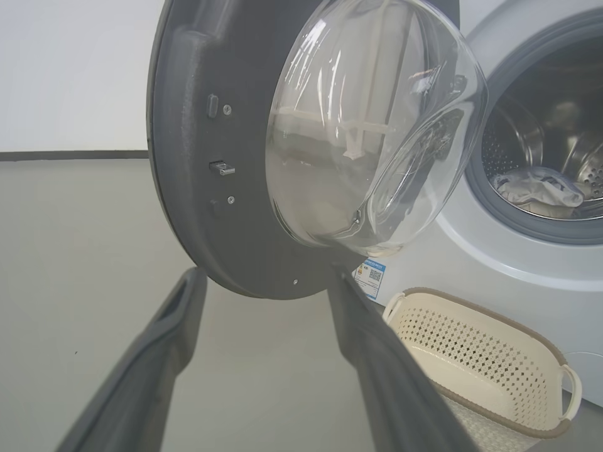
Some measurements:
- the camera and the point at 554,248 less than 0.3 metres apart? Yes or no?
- no
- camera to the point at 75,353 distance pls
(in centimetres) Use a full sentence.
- The point at 75,353 lies at roughly 56.6 centimetres from the camera.
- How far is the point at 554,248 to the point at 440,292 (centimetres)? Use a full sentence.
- The actual distance between the point at 554,248 and the point at 440,292 is close to 19.9 centimetres.
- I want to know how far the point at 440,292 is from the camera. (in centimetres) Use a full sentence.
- From the viewpoint of this photo, the point at 440,292 is 62.4 centimetres away.
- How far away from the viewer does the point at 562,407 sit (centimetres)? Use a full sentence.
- The point at 562,407 lies at roughly 50.5 centimetres from the camera.
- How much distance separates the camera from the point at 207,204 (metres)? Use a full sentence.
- The estimated depth of the point at 207,204 from the camera is 0.244 metres.
